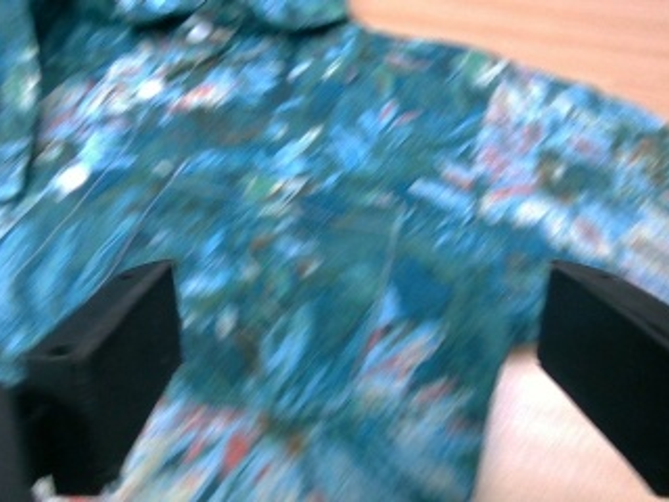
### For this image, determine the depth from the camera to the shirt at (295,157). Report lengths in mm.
212 mm.

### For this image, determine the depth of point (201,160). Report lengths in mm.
209 mm.

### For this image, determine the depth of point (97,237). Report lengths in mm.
183 mm.

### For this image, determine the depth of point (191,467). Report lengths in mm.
130 mm.

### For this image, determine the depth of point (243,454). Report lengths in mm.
132 mm.

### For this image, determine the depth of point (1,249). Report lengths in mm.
179 mm.

